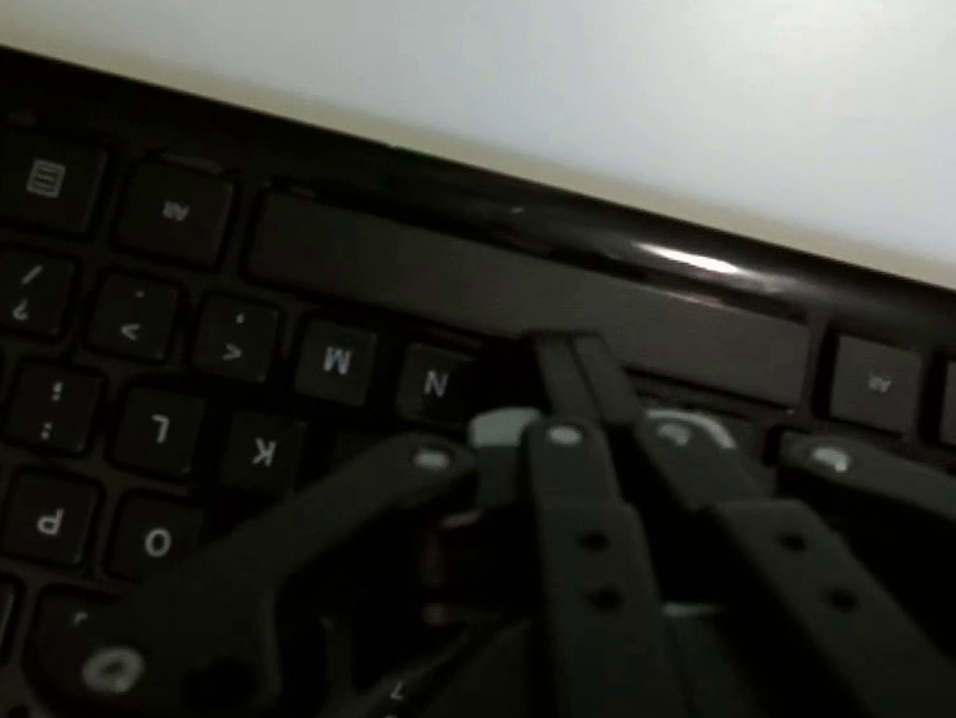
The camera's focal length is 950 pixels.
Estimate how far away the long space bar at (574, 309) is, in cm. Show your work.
True size: about 10.9 cm
Edge pixels: (256, 232), (805, 366)
Size in pixels = sqrt((805 - 256)^2 + (366 - 232)^2) = 565 px
Distance from the camera = focal length * true size / size in pixels = 950 * 10.9 / 565 = 18.3 cm
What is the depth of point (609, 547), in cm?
9.6
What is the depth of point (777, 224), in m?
0.205
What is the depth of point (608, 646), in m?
0.081
